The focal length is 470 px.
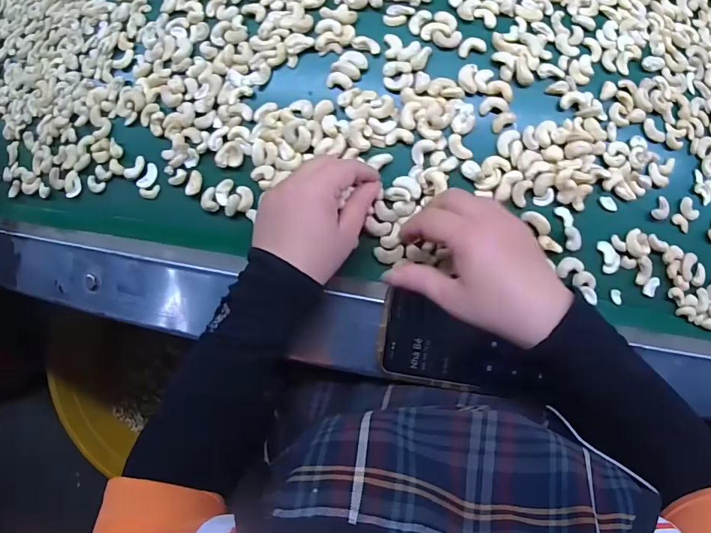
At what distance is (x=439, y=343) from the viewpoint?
1.119 feet

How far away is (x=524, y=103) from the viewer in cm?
36.4

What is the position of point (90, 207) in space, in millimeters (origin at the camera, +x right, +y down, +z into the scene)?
(-268, -63, 410)

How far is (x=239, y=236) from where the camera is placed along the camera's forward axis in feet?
1.274

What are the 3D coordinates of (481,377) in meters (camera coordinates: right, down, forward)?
(0.096, 0.085, 0.340)

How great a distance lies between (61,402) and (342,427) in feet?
2.824

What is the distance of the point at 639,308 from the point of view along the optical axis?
359mm

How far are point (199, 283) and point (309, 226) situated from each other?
5.04 inches

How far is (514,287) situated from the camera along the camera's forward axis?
0.891 ft

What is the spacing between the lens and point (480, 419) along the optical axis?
0.743ft

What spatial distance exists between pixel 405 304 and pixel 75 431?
2.745 ft

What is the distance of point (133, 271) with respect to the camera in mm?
382

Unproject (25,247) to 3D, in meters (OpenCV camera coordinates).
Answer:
(-0.355, -0.026, 0.403)

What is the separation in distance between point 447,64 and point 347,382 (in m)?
0.285

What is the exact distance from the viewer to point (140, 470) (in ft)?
0.965

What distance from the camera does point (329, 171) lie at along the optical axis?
0.320m
